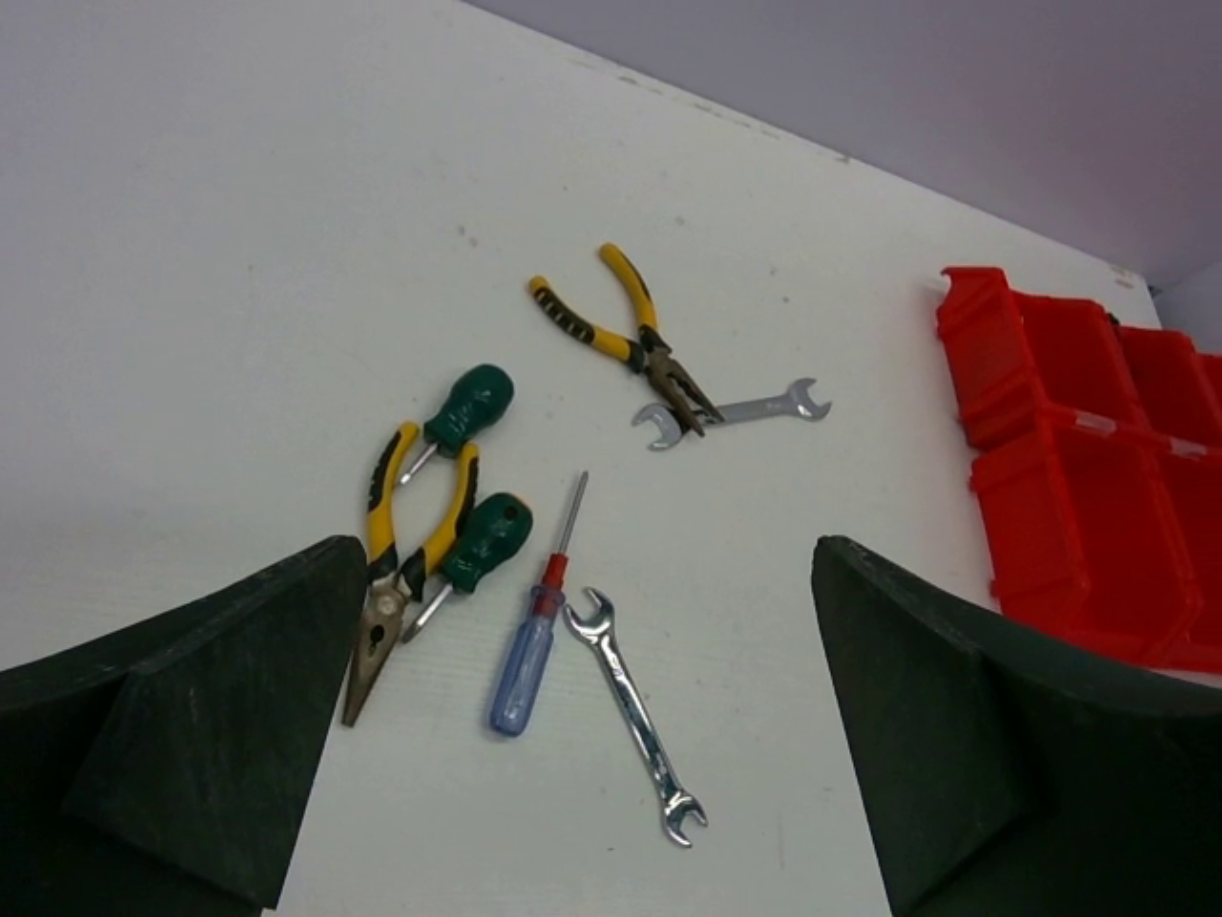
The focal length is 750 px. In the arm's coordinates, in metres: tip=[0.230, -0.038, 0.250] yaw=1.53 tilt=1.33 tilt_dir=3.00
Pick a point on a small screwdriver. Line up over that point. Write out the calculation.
Small screwdriver: at (531, 640)
Where the gripper would land: (403, 706)
Gap right in the picture ≈ 0.062 m
Gap up in the picture ≈ 0.036 m
Picture right, in the arm's axes = (cos(yaw), sin(yaw)) = (cos(1.53), sin(1.53)) = (0.041, 0.999)
Picture up, in the arm's axes = (-sin(yaw), cos(yaw)) = (-0.999, 0.041)
Move = gap right * picture right + gap up * picture up = 0.062 * (0.041, 0.999) + 0.036 * (-0.999, 0.041) = (-0.033, 0.063) m
New position = tip + move = (0.230, -0.038) + (-0.033, 0.063) = (0.197, 0.025) m
Distance to move = sqrt((-0.033)^2 + 0.063^2) = 0.071 m
Already lined up (within 0.02 m)? 0.071 >= 0.02, so no
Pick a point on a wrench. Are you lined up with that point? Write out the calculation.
Wrench: at (596, 631)
Where the gripper would land: (403, 706)
Gap right in the picture ≈ 0.103 m
Gap up in the picture ≈ 0.046 m
Picture right, in the arm's axes = (cos(yaw), sin(yaw)) = (cos(1.53), sin(1.53)) = (0.041, 0.999)
Picture up, in the arm's axes = (-sin(yaw), cos(yaw)) = (-0.999, 0.041)
Move = gap right * picture right + gap up * picture up = 0.103 * (0.041, 0.999) + 0.046 * (-0.999, 0.041) = (-0.042, 0.105) m
New position = tip + move = (0.230, -0.038) + (-0.042, 0.105) = (0.188, 0.067) m
Distance to move = sqrt((-0.042)^2 + 0.105^2) = 0.113 m
Lined up (within 0.02 m)? 0.113 >= 0.02, so no
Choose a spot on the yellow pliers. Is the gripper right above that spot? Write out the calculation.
Yellow pliers: at (646, 354)
Where the gripper would land: (403, 706)
Gap right in the picture ≈ 0.135 m
Gap up in the picture ≈ 0.237 m
Picture right, in the arm's axes = (cos(yaw), sin(yaw)) = (cos(1.53), sin(1.53)) = (0.041, 0.999)
Picture up, in the arm's axes = (-sin(yaw), cos(yaw)) = (-0.999, 0.041)
Move = gap right * picture right + gap up * picture up = 0.135 * (0.041, 0.999) + 0.237 * (-0.999, 0.041) = (-0.231, 0.145) m
New position = tip + move = (0.230, -0.038) + (-0.231, 0.145) = (-0.001, 0.107) m
Distance to move = sqrt((-0.231)^2 + 0.145^2) = 0.273 m
Lined up (within 0.02 m)? 0.273 >= 0.02, so no
